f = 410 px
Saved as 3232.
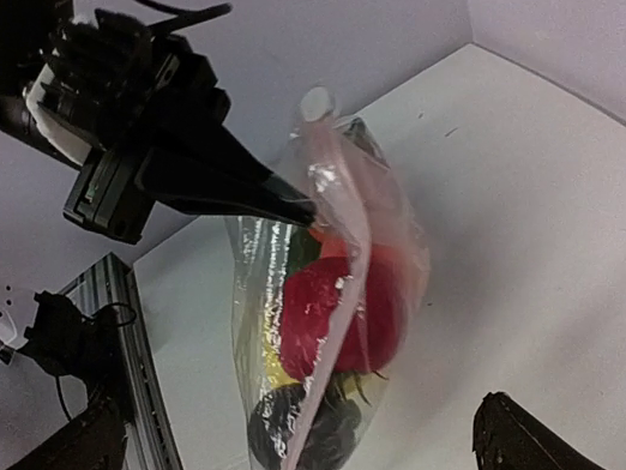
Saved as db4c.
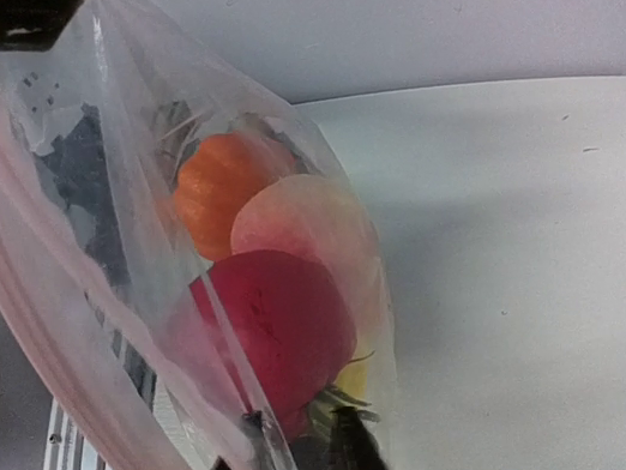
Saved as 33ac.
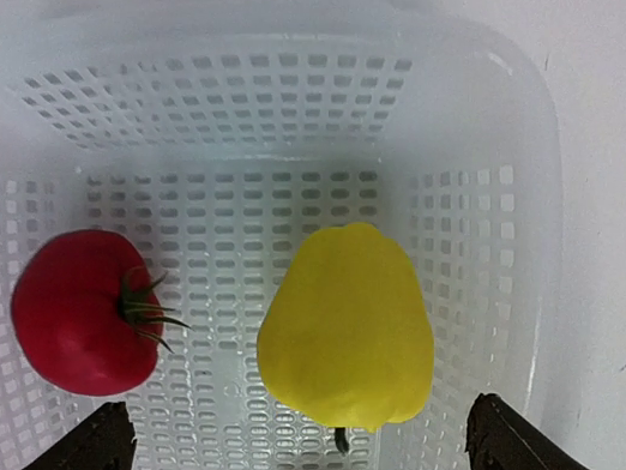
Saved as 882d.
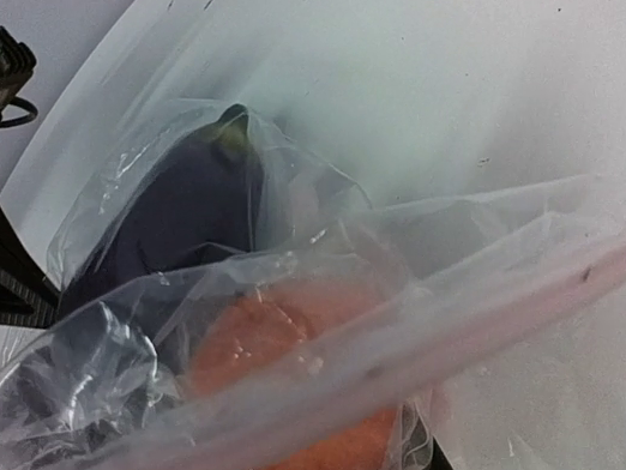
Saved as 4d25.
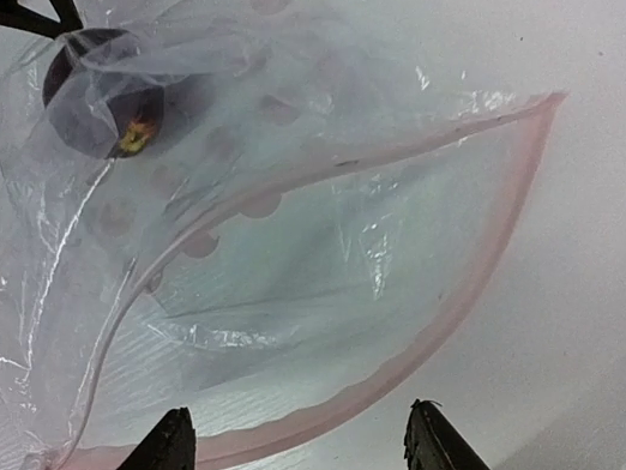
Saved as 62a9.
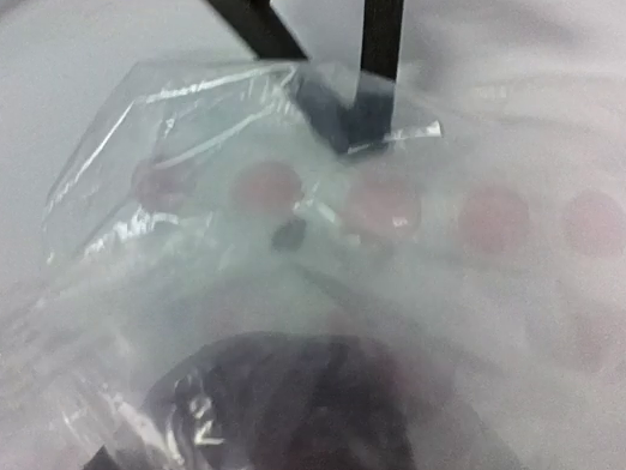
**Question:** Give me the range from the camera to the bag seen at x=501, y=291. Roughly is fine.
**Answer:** It's 13cm away.

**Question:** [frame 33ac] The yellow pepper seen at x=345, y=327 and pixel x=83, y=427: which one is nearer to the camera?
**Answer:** Going with pixel x=83, y=427.

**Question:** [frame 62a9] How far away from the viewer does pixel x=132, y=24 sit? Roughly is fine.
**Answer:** Somewhere near 19cm.

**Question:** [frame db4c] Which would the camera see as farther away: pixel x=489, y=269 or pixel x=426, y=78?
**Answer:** Farther: pixel x=426, y=78

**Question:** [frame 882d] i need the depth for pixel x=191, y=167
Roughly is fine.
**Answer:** Roughly 19cm from the viewpoint.

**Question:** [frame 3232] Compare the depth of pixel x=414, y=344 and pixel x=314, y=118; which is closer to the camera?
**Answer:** Looks like pixel x=314, y=118.

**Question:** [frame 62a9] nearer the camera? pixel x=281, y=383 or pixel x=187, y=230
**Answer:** Should be pixel x=281, y=383.

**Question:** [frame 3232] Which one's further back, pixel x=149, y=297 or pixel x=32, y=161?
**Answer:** pixel x=149, y=297

